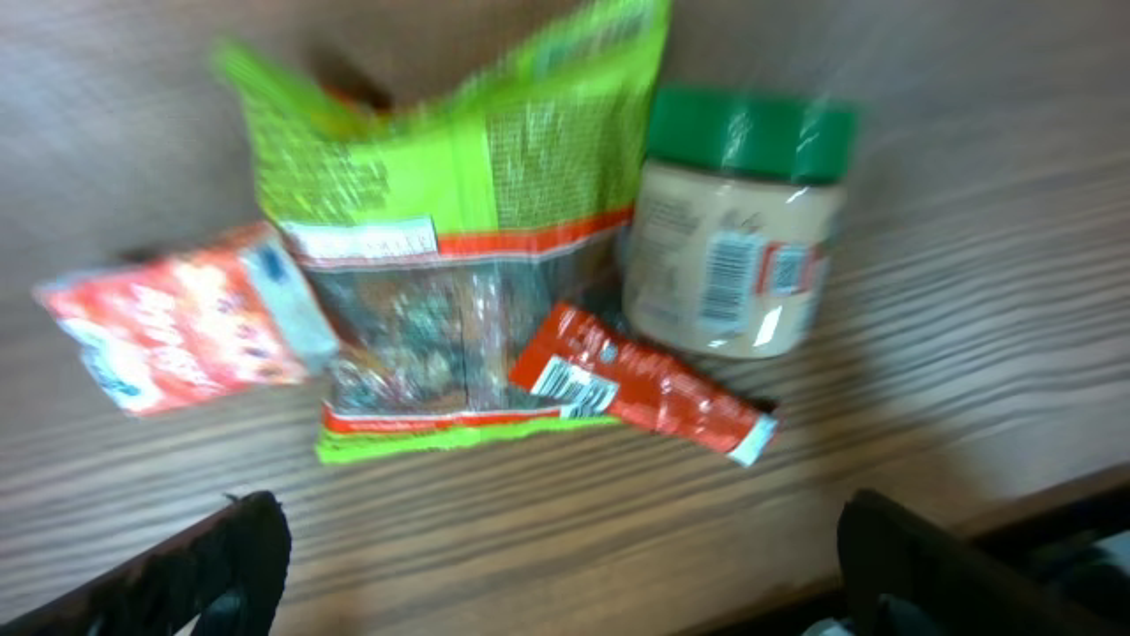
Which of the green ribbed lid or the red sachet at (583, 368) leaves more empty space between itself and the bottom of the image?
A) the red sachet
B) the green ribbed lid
B) the green ribbed lid
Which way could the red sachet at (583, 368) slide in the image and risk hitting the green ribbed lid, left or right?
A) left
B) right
B) right
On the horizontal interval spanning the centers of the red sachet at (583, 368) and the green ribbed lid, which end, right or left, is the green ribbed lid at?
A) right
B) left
A) right
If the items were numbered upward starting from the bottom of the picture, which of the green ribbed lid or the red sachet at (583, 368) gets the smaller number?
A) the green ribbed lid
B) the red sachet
B) the red sachet
